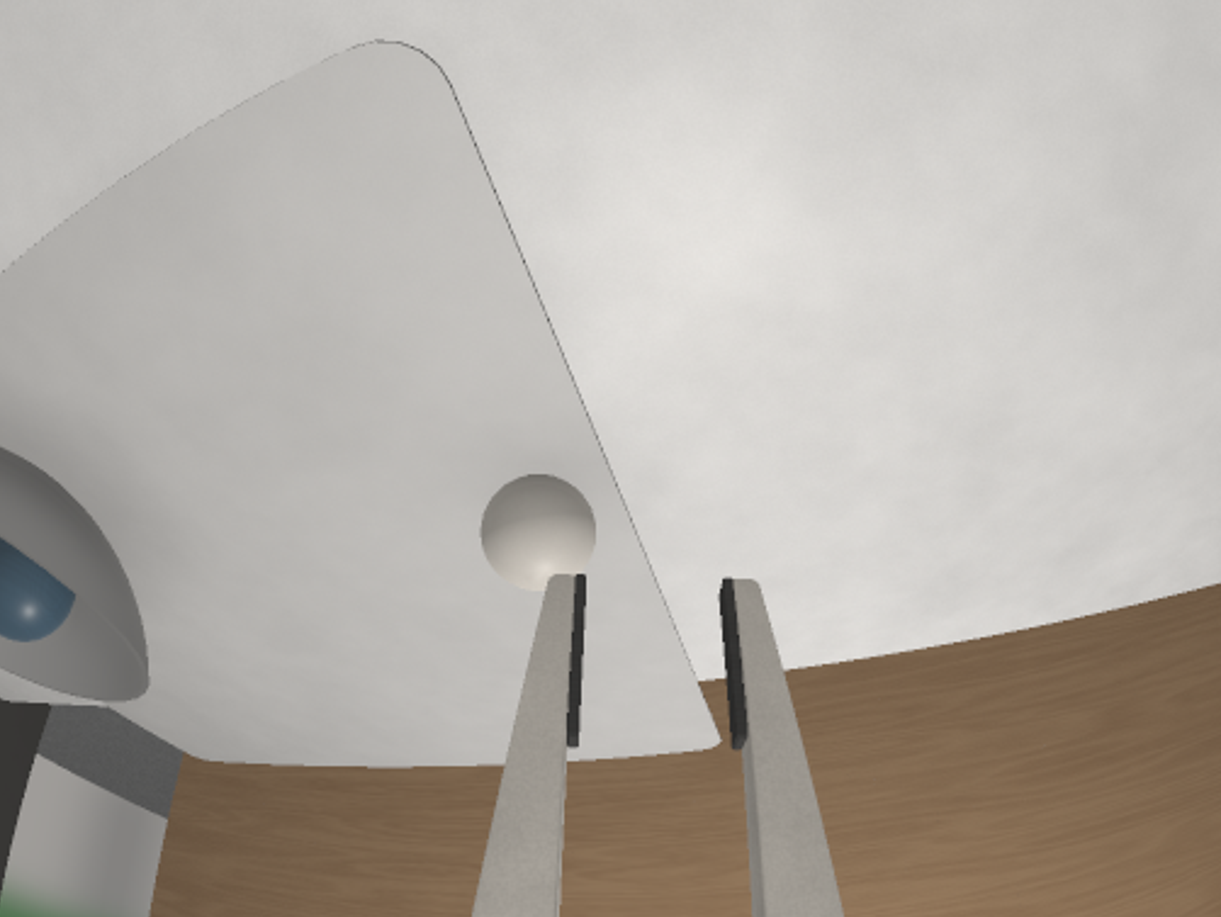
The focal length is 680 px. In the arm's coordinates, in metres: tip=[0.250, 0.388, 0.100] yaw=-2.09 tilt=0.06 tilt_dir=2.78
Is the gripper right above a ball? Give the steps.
Ball: at (538, 531)
Where the gripper would land: (646, 375)
Error right in the image ≈ -0.030 m
Error up in the image ≈ -0.034 m
Image right, in the arm's axes = (cos(yaw), sin(yaw)) = (cos(-2.09), sin(-2.09)) = (-0.496, -0.868)
Image up, in the arm's axes = (-sin(yaw), cos(yaw)) = (0.868, -0.496)
Move = error right × image right + error up × image up = -0.030 × (-0.496, -0.868) + (-0.034) × (0.868, -0.496) = (-0.015, 0.043) m
New position = tip + move = (0.250, 0.388) + (-0.015, 0.043) = (0.235, 0.431) m
Distance to move = √((-0.015)² + 0.043²) = 0.046 m
Lined up (within 0.02 m)? 0.046 ≥ 0.02, so no
